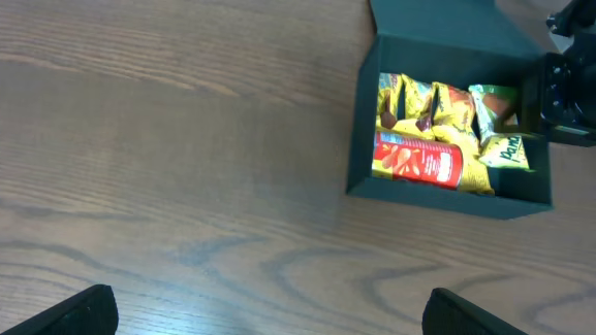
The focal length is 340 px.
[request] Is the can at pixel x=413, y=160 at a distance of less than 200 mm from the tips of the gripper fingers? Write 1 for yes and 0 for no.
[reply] 0
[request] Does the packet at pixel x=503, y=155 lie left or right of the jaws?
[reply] right
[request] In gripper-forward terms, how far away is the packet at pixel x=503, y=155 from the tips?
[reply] about 11.2 in
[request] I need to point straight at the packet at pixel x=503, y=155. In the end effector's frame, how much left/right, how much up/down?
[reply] right 10.5 in, then down 2.5 in
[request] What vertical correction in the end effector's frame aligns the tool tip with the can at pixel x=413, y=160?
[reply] down 2.4 in
